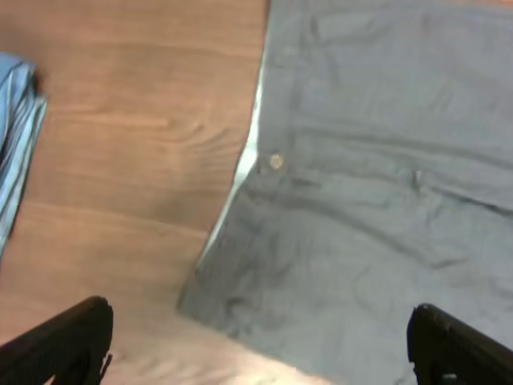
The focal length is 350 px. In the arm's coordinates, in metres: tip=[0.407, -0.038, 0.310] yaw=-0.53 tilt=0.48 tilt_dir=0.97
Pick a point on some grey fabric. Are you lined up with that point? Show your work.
Grey fabric: pixel (11, 106)
Where the gripper would land: (251, 229)
Error right in the picture ≈ -0.255 m
Error up in the picture ≈ 0.130 m
Picture right, in the arm's axes = (cos(yaw), sin(yaw)) = (cos(-0.53), sin(-0.53)) = (0.863, -0.506)
Picture up, in the arm's axes = (-sin(yaw), cos(yaw)) = (0.506, 0.863)
Move = error right × picture right + error up × picture up = -0.255 × (0.863, -0.506) + 0.130 × (0.506, 0.863) = (-0.154, 0.241) m
Goal = tip + move = (0.407, -0.038) + (-0.154, 0.241) = (0.253, 0.203) m
Distance to move = √((-0.154)² + 0.241²) = 0.286 m
Lined up (within 0.02 m)? 0.286 ≥ 0.02, so no
